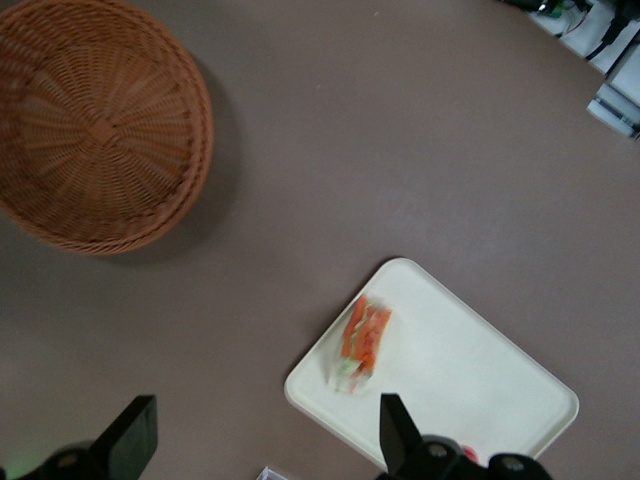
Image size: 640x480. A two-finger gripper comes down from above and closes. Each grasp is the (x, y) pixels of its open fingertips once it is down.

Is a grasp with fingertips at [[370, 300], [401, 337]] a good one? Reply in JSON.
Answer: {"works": false, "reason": "misses"}

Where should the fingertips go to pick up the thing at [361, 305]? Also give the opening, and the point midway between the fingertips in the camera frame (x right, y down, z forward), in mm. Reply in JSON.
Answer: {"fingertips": [[334, 357], [382, 346]], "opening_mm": 60, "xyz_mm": [43, 128, 465]}

